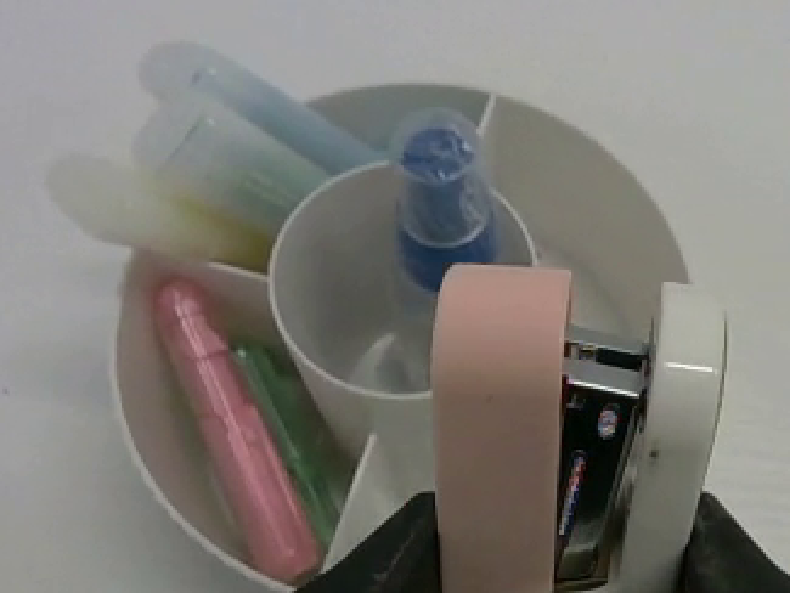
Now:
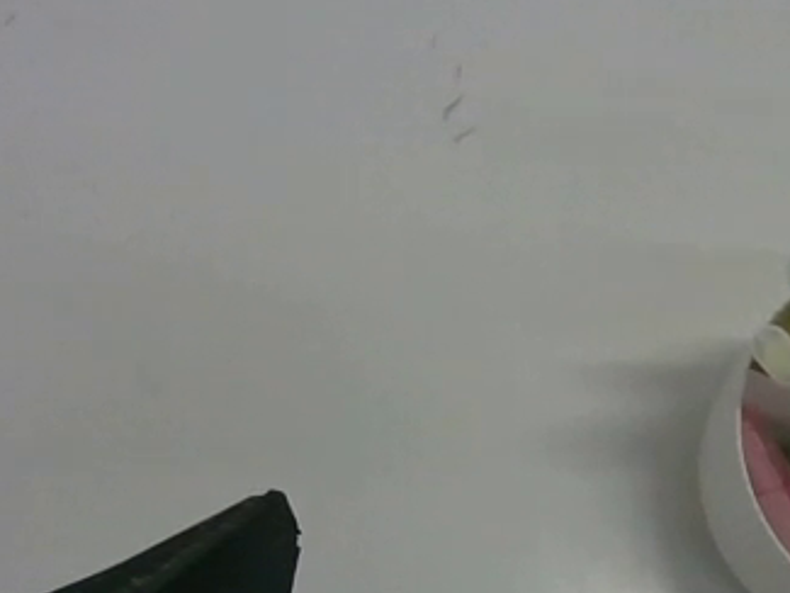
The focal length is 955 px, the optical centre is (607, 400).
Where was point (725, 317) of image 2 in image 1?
hidden
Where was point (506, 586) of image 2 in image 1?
out of view
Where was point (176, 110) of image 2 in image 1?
out of view
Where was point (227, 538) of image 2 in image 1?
on the gripper
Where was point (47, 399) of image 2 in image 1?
out of view
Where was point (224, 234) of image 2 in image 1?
out of view
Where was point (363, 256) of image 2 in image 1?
out of view
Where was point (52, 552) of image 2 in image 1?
out of view
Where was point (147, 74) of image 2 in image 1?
out of view
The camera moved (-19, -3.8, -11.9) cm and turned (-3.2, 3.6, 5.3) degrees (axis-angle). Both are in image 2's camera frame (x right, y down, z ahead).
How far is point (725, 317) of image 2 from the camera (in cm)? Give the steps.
Match in image 1: hidden, so can't triangulate
Depth ≈ 46.5 cm
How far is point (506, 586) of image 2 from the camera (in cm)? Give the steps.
Match in image 1: out of view, so can't triangulate
Depth ≈ 41.1 cm
